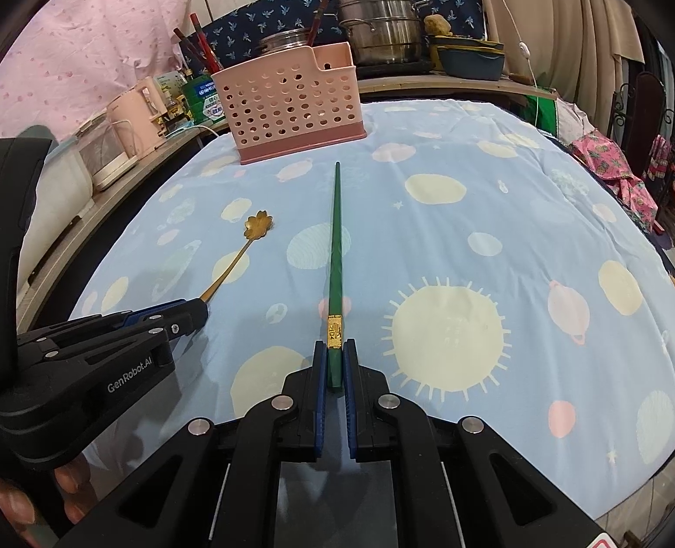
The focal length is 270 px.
Prompt: Tell me the distance from the camera to the chopsticks near x=335, y=251.
a: 251 mm
b: 174 mm
Response: b

Prompt: Now find how far the surface at x=482, y=188 is from the chopsticks near x=335, y=251.
a: 244 mm
b: 144 mm
c: 414 mm
Response: b

Prompt: How far apart, point to point, are the surface at x=180, y=370 and the surface at x=265, y=418?
a: 111 mm
b: 77 mm
Response: a

Prompt: the depth at the surface at x=541, y=382?
a: 95 mm
b: 10 mm
c: 45 mm
d: 21 mm
Response: a

Prompt: depth of the surface at x=265, y=418
a: 130 mm
b: 263 mm
c: 64 mm
Response: c

Prompt: From the camera, how far is the surface at x=482, y=188?
a: 101 mm
b: 204 mm
Response: b

Prompt: Camera-wise, the surface at x=540, y=179 or the surface at x=180, y=370, which is closer?
a: the surface at x=540, y=179
b: the surface at x=180, y=370
Response: b

